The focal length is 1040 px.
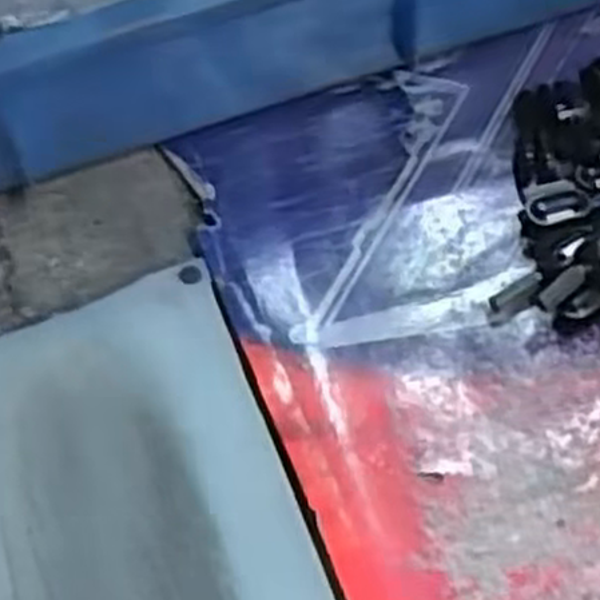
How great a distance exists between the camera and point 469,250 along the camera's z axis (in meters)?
0.370

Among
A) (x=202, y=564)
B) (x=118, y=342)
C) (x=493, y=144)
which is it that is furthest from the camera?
(x=493, y=144)

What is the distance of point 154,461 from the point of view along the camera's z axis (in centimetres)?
32.7

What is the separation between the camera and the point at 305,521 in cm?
31.9

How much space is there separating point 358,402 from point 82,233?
0.399ft

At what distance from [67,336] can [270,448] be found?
7.9 cm

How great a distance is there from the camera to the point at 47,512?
32.2 cm

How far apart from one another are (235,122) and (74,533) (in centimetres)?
16.4

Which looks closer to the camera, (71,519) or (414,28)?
(71,519)

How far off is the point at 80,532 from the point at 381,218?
146mm

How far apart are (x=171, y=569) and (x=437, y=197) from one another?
159 millimetres

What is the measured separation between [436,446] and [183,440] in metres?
0.078

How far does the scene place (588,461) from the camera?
0.327 meters

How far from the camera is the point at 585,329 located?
34.9cm

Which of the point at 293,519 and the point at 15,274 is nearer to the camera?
the point at 293,519

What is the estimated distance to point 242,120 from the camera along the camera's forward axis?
0.401 metres

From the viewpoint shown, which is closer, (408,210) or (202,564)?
(202,564)

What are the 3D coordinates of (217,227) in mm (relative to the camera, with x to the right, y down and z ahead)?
(-30, -26, 374)

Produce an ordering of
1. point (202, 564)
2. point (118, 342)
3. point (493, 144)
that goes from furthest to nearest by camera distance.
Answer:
point (493, 144), point (118, 342), point (202, 564)

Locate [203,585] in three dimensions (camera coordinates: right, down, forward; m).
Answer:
(-0.027, 0.079, 0.308)

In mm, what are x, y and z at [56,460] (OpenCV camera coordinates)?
(-74, 48, 329)

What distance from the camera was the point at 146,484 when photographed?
323mm

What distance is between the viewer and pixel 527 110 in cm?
39.4
